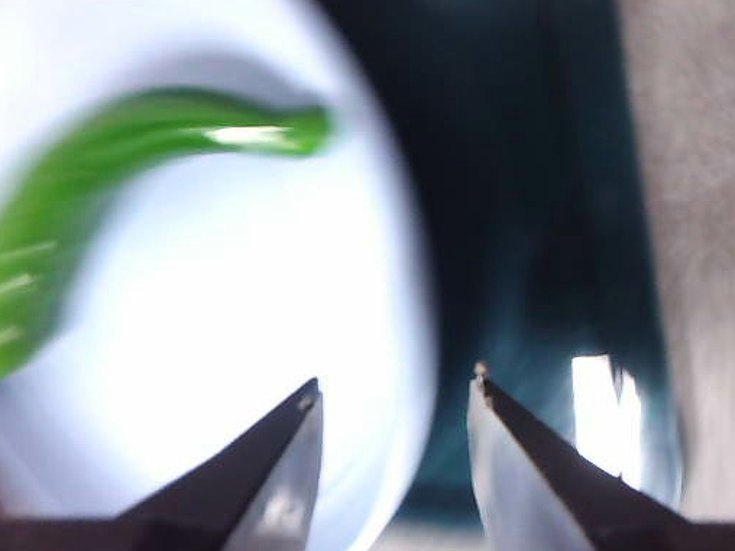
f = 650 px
closest between the surface at column 138, row 83 and the surface at column 734, row 349 = the surface at column 734, row 349
estimated depth of the blurred pepper at column 84, row 219 = 18.6 cm
distance from the surface at column 128, row 407 to the blurred pepper at column 84, row 219 = 7.2 cm
